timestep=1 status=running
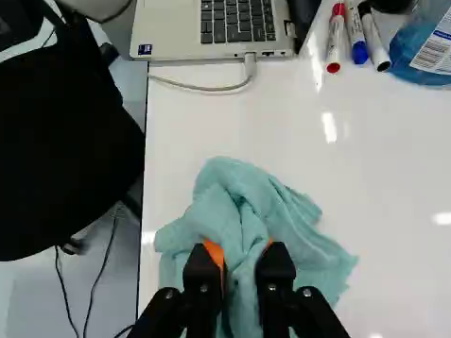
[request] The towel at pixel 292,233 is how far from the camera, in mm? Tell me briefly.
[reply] 155 mm.
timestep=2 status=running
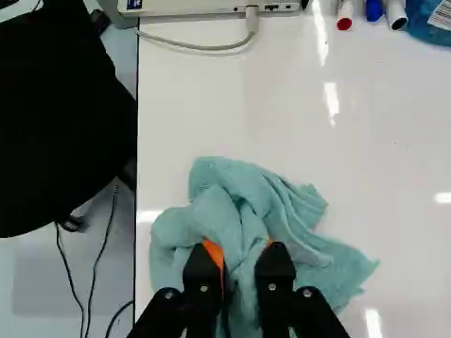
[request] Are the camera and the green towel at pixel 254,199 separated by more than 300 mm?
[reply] no
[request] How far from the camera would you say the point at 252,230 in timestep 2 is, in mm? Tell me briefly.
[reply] 134 mm from the camera.
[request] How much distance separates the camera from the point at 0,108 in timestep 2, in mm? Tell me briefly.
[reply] 531 mm or so.
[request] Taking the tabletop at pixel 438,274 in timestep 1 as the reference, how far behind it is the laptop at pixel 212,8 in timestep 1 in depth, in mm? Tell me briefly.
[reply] About 156 mm further away.
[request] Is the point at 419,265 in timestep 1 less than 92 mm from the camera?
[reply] no
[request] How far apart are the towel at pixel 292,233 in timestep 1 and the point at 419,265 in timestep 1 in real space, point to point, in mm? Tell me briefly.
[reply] Just about 160 mm.
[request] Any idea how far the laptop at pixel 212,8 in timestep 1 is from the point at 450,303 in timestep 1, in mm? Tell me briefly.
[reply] Looks like 456 mm.
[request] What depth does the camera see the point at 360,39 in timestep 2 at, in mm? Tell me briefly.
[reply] Roughly 278 mm.
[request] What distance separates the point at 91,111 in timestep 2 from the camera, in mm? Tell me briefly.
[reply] 518 mm from the camera.
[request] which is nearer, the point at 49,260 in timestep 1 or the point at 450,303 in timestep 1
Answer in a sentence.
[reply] The point at 450,303 in timestep 1 is closest.
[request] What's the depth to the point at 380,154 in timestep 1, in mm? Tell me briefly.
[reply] Close to 255 mm.
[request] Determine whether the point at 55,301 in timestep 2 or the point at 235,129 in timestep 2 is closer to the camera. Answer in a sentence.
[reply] It's the point at 235,129 in timestep 2.
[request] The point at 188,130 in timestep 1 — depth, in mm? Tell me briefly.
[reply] Maybe 280 mm.
